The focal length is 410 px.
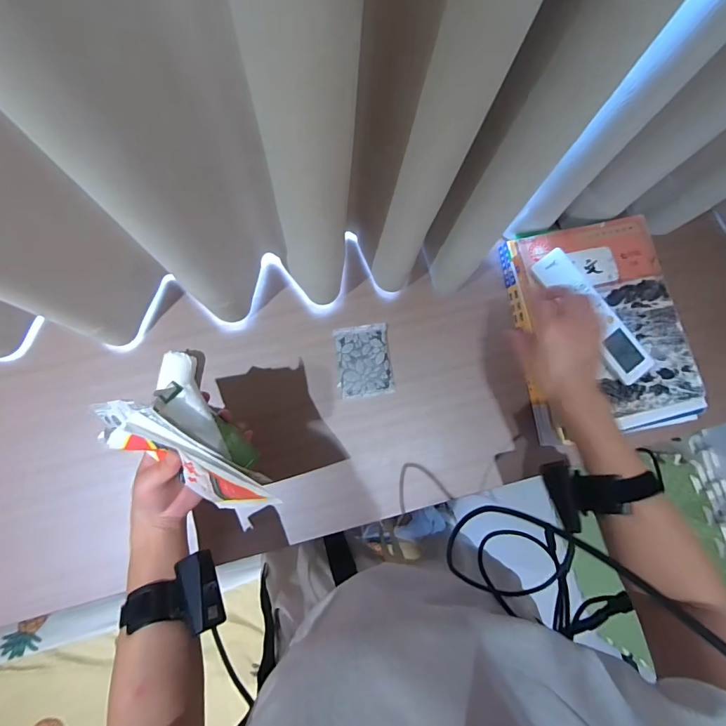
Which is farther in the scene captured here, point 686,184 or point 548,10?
point 686,184

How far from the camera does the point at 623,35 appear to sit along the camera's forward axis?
0.23m

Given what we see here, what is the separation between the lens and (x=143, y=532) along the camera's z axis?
43.9cm

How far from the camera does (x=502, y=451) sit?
581 millimetres

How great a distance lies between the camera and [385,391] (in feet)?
1.92

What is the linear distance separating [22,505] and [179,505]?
0.30 meters

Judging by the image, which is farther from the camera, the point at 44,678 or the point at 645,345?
the point at 44,678

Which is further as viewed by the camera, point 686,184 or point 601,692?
point 686,184

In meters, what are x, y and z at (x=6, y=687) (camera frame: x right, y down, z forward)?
(-0.726, 0.662, 0.844)

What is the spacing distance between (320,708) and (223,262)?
0.40m

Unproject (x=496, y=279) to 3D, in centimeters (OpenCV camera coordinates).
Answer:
(20.1, -12.5, 62.4)

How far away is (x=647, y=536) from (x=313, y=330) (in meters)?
0.45

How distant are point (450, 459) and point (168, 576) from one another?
0.37 meters

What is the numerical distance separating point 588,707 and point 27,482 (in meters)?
0.69

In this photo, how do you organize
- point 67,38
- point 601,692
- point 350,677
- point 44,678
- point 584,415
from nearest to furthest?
1. point 67,38
2. point 601,692
3. point 350,677
4. point 584,415
5. point 44,678

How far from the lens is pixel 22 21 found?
0.18 m

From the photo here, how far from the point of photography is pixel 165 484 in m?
0.43

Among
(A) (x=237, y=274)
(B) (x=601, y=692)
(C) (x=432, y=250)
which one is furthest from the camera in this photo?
(C) (x=432, y=250)

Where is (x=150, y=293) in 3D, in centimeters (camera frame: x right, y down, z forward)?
(-28.6, -9.3, 55.7)

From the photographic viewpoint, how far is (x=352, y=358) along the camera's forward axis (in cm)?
58.1

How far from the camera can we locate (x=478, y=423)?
0.59 m

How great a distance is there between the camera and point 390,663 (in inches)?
9.98

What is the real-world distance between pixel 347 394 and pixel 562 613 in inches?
13.90
